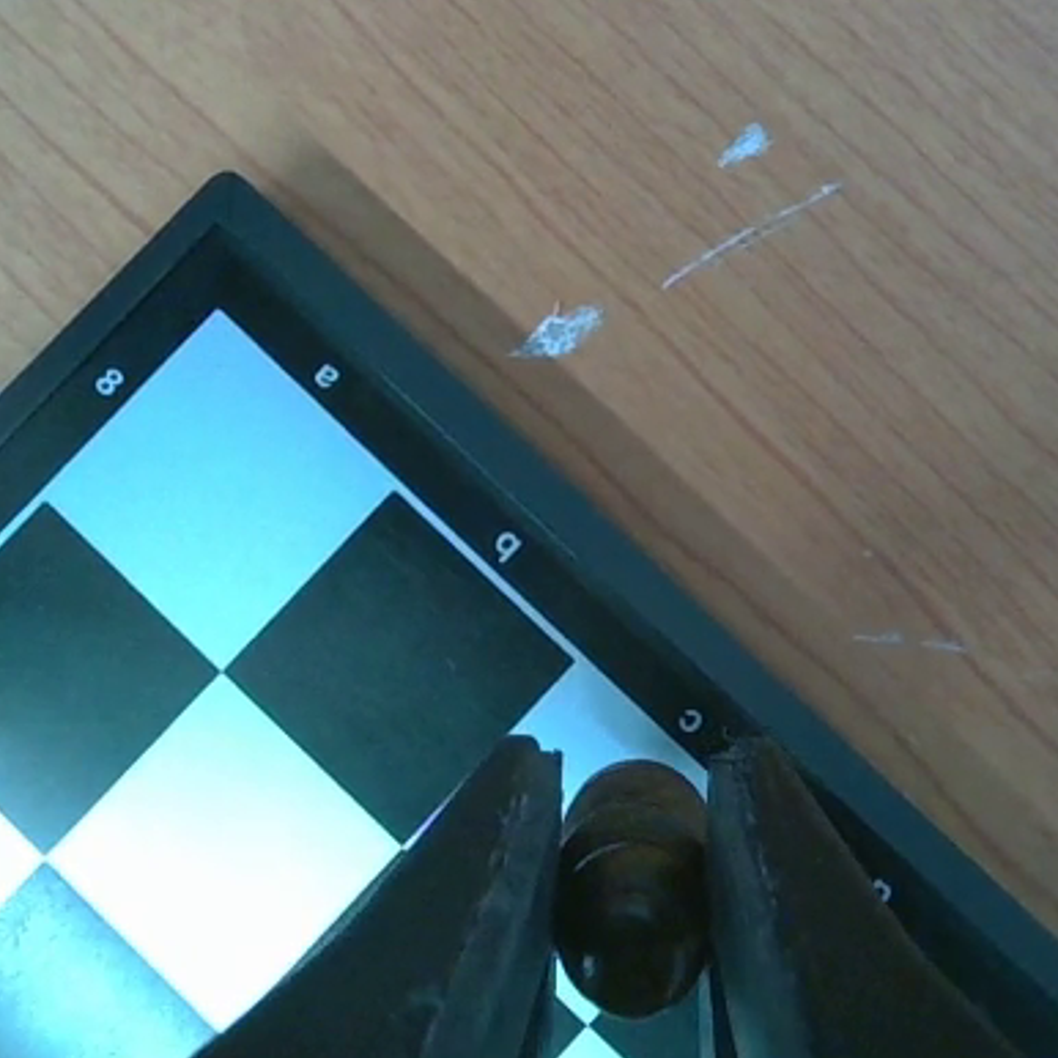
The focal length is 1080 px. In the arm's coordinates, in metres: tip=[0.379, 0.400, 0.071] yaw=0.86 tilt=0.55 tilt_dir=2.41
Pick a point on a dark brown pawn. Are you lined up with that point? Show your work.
Dark brown pawn: pixel (634, 886)
Spot straight below the gripper: (643, 797)
Gap right in the picture ≈ 0.000 m
Gap up in the picture ≈ -0.004 m
Picture right, in the arm's axes = (cos(yaw), sin(yaw)) = (cos(0.86), sin(0.86)) = (0.652, 0.758)
Picture up, in the arm's axes = (-sin(yaw), cos(yaw)) = (-0.758, 0.652)
Move = gap right × picture right + gap up × picture up = 0.000 × (0.652, 0.758) + (-0.004) × (-0.758, 0.652) = (0.003, -0.003) m
New position = tip + move = (0.379, 0.400) + (0.003, -0.003) = (0.382, 0.397) m
Distance to move = √(0.003² + (-0.003)²) = 0.004 m
Lined up (within 0.02 m)? 0.004 < 0.02, so yes
